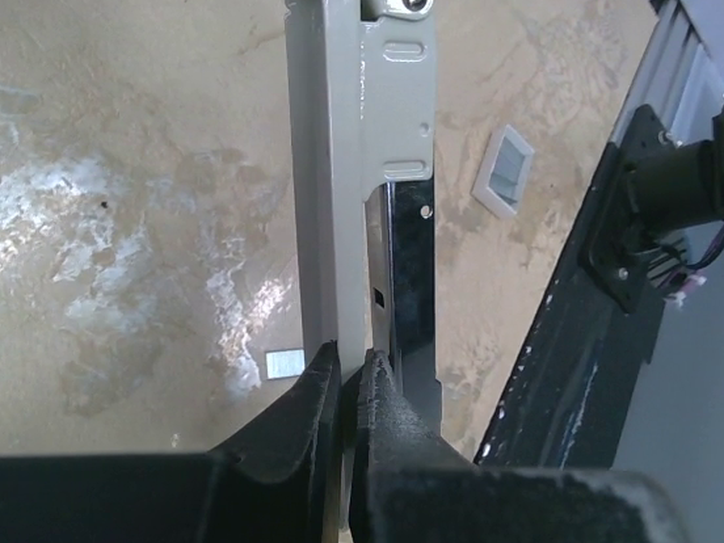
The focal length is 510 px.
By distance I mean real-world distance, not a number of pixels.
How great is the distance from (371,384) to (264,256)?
0.136m

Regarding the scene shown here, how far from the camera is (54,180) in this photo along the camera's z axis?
0.192 m

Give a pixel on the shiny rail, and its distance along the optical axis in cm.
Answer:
(402, 286), 13.2 cm

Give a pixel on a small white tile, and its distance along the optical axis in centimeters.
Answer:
[505, 171], 32.0 centimeters

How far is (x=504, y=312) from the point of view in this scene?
12.62 inches

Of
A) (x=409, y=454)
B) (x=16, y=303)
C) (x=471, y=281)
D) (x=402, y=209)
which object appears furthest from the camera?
(x=471, y=281)

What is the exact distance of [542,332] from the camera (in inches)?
13.12

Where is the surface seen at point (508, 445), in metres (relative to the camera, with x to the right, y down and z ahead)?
(0.087, 0.103, 0.298)

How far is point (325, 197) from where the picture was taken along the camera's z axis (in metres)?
0.114

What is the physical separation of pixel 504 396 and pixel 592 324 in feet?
0.342

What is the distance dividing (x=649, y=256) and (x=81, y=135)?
40.3 centimetres

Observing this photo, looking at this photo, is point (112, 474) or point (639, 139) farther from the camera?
point (639, 139)

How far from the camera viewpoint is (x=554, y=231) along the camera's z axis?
36.4cm

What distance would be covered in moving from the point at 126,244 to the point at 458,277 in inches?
7.07

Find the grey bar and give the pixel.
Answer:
(350, 154)

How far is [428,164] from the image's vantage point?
12.2cm

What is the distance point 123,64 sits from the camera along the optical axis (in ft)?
0.699

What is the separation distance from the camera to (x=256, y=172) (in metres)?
0.239

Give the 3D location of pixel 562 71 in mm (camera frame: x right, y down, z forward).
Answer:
(161, -161, 403)

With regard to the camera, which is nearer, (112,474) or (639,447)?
(112,474)
